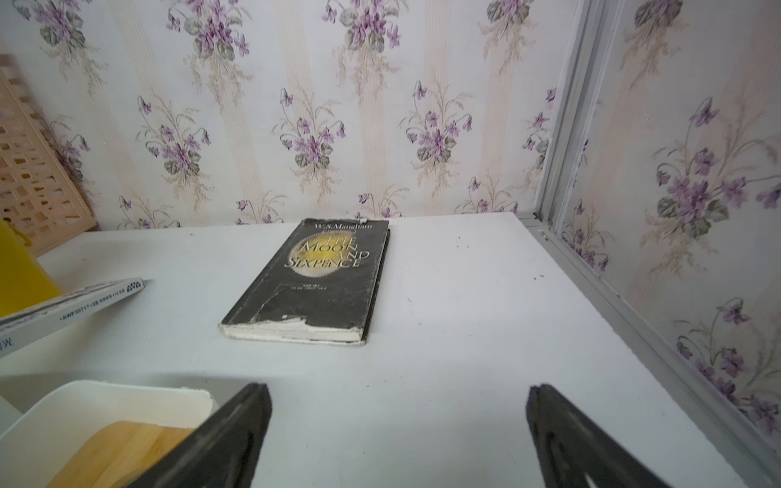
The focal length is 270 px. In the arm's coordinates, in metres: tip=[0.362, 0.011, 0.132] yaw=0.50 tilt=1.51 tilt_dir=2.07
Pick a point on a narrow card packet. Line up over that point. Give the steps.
Narrow card packet: at (72, 312)
Spot straight below the gripper: below the picture
Offset right in the picture ≈ -0.326 m
Offset up in the picture ≈ 0.144 m
Picture right, in the arm's axes = (cos(yaw), sin(yaw)) = (cos(0.50), sin(0.50)) = (0.878, 0.479)
Picture up, in the arm's axes = (-sin(yaw), cos(yaw)) = (-0.479, 0.878)
Move = offset right × picture right + offset up × picture up = -0.326 × (0.878, 0.479) + 0.144 × (-0.479, 0.878) = (-0.355, -0.030) m
New position = tip + move = (0.362, 0.011) + (-0.355, -0.030) = (0.007, -0.019) m
Length of the move = √((-0.355)² + (-0.030)²) = 0.356 m
Already lined up (within 0.02 m)? 0.356 ≥ 0.02, so no
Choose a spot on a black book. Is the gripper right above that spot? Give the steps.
Black book: at (312, 279)
Spot straight below the gripper: below the picture
Offset right in the picture ≈ -0.106 m
Offset up in the picture ≈ 0.209 m
Picture right, in the arm's axes = (cos(yaw), sin(yaw)) = (cos(0.50), sin(0.50)) = (0.878, 0.479)
Picture up, in the arm's axes = (-sin(yaw), cos(yaw)) = (-0.479, 0.878)
Move = offset right × picture right + offset up × picture up = -0.106 × (0.878, 0.479) + 0.209 × (-0.479, 0.878) = (-0.193, 0.133) m
New position = tip + move = (0.362, 0.011) + (-0.193, 0.133) = (0.169, 0.144) m
Length of the move = √((-0.193)² + 0.133²) = 0.234 m
Lined up (within 0.02 m)? 0.234 ≥ 0.02, so no
